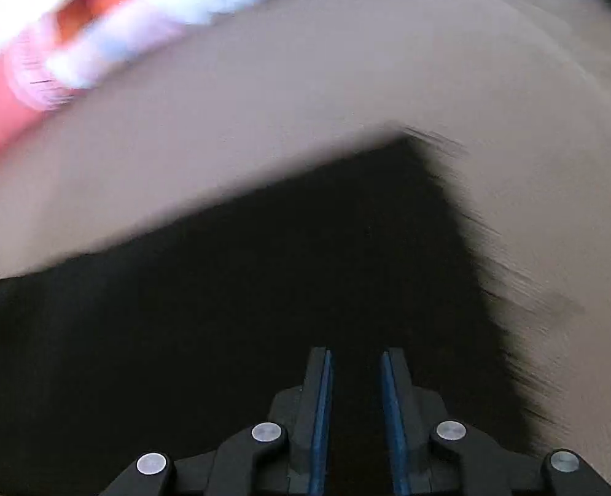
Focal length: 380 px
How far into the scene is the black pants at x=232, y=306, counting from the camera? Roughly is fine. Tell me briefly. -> Roughly 22 centimetres.
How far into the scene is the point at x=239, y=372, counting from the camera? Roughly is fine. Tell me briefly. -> Roughly 20 centimetres.
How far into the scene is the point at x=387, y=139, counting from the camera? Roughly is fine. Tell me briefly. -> Roughly 25 centimetres.
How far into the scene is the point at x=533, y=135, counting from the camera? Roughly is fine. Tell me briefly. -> Roughly 22 centimetres.
